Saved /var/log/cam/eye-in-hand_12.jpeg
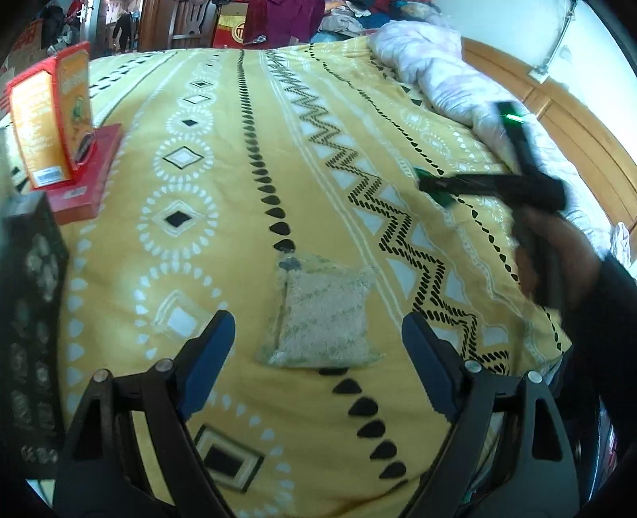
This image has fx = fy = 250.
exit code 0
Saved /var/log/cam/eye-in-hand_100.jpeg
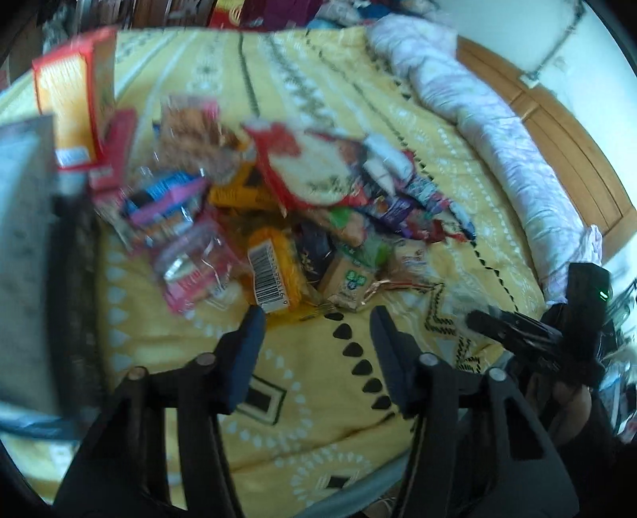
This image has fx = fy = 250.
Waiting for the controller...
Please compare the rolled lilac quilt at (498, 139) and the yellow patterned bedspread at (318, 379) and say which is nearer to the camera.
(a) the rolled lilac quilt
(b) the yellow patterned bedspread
b
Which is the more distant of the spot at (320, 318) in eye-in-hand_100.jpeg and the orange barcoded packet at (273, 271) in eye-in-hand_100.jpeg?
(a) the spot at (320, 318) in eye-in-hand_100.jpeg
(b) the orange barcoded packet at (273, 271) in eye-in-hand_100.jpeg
a
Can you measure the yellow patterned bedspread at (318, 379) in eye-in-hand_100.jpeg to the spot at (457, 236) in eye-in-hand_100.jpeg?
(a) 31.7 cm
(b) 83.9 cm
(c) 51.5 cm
a
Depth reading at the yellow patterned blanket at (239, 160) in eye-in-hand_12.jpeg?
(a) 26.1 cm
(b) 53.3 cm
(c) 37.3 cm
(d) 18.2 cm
a
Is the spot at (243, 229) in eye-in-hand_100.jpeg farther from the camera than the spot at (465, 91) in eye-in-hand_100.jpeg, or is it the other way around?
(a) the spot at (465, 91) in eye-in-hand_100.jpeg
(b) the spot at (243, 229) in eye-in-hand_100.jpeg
a
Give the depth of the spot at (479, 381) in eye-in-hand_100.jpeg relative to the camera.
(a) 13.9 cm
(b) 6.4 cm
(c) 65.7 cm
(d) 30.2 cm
b
